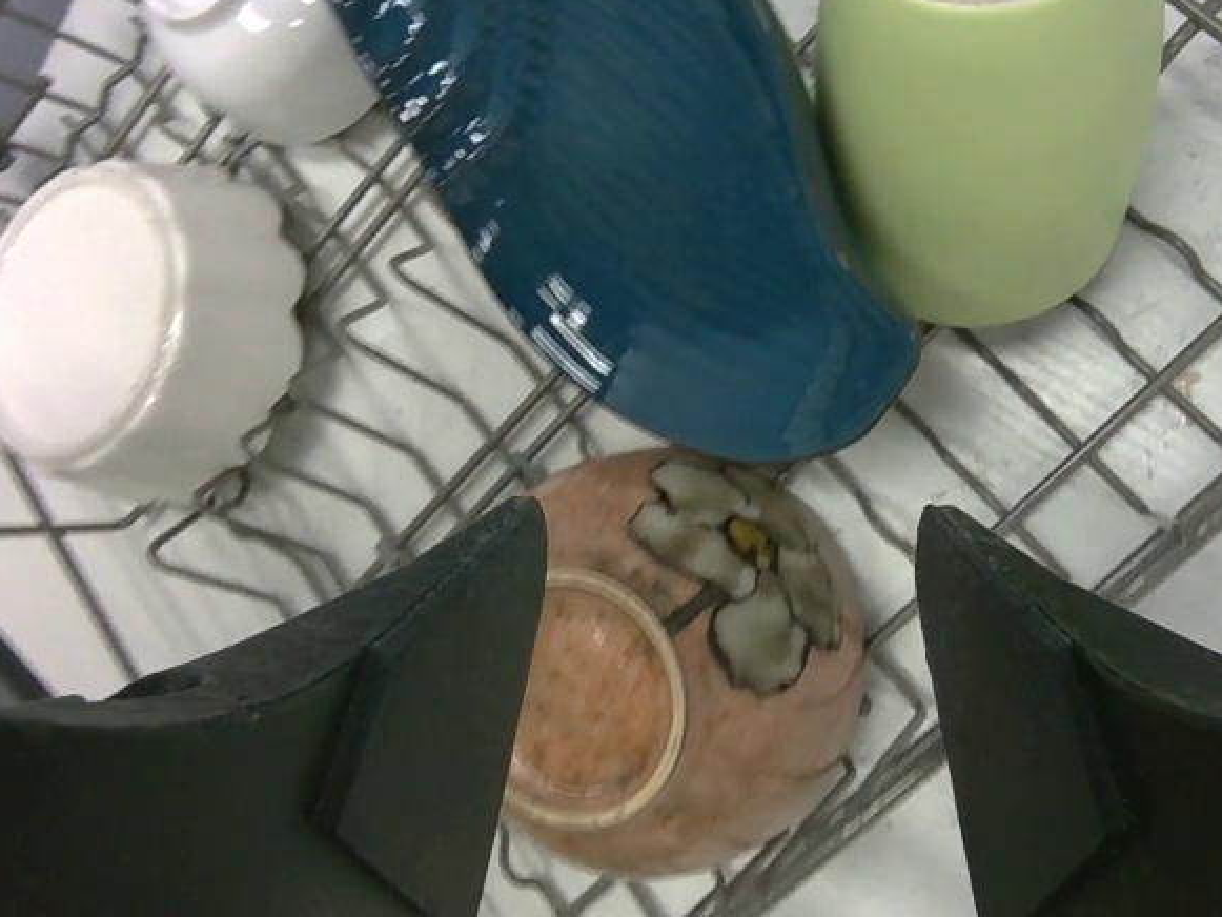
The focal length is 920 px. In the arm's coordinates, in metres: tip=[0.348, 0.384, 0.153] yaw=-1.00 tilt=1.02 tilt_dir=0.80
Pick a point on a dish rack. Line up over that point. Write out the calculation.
Dish rack: pixel (1103, 423)
Where the gripper would land: (891, 515)
Error right in the image ≈ 0.062 m
Error up in the image ≈ 0.027 m
Image right, in the arm's axes = (cos(yaw), sin(yaw)) = (cos(-1.00), sin(-1.00)) = (0.540, -0.841)
Image up, in the arm's axes = (-sin(yaw), cos(yaw)) = (0.841, 0.540)
Move = error right × image right + error up × image up = 0.062 × (0.540, -0.841) + 0.027 × (0.841, 0.540) = (0.056, -0.038) m
Goal = tip + move = (0.348, 0.384) + (0.056, -0.038) = (0.404, 0.346) m
Length of the move = √(0.056² + (-0.038)²) = 0.068 m
Already lined up (within 0.02 m)? 0.068 ≥ 0.02, so no
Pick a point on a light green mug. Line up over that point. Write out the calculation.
Light green mug: pixel (991, 3)
Where the gripper would land: (891, 515)
Error right in the image ≈ 0.043 m
Error up in the image ≈ 0.096 m
Image right, in the arm's axes = (cos(yaw), sin(yaw)) = (cos(-1.00), sin(-1.00)) = (0.540, -0.841)
Image up, in the arm's axes = (-sin(yaw), cos(yaw)) = (0.841, 0.540)
Move = error right × image right + error up × image up = 0.043 × (0.540, -0.841) + 0.096 × (0.841, 0.540) = (0.104, 0.016) m
Goal = tip + move = (0.348, 0.384) + (0.104, 0.016) = (0.452, 0.400) m
Length of the move = √(0.104² + 0.016²) = 0.105 m
Already lined up (within 0.02 m)? 0.105 ≥ 0.02, so no
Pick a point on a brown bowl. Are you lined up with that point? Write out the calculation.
Brown bowl: pixel (695, 695)
Where the gripper would land: (891, 515)
Error right in the image ≈ -0.035 m
Error up in the image ≈ -0.044 m
Image right, in the arm's axes = (cos(yaw), sin(yaw)) = (cos(-1.00), sin(-1.00)) = (0.540, -0.841)
Image up, in the arm's axes = (-sin(yaw), cos(yaw)) = (0.841, 0.540)
Move = error right × image right + error up × image up = -0.035 × (0.540, -0.841) + (-0.044) × (0.841, 0.540) = (-0.056, 0.006) m
Goal = tip + move = (0.348, 0.384) + (-0.056, 0.006) = (0.292, 0.390) m
Length of the move = √((-0.056)² + 0.006²) = 0.056 m
Lined up (within 0.02 m)? 0.056 ≥ 0.02, so no
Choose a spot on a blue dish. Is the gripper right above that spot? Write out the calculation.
Blue dish: pixel (564, 32)
Where the gripper would land: (891, 515)
Error right in the image ≈ -0.070 m
Error up in the image ≈ 0.127 m
Image right, in the arm's axes = (cos(yaw), sin(yaw)) = (cos(-1.00), sin(-1.00)) = (0.540, -0.841)
Image up, in the arm's axes = (-sin(yaw), cos(yaw)) = (0.841, 0.540)
Move = error right × image right + error up × image up = -0.070 × (0.540, -0.841) + 0.127 × (0.841, 0.540) = (0.069, 0.127) m
Goal = tip + move = (0.348, 0.384) + (0.069, 0.127) = (0.417, 0.511) m
Length of the move = √(0.069² + 0.127²) = 0.145 m
Lined up (within 0.02 m)? 0.145 ≥ 0.02, so no
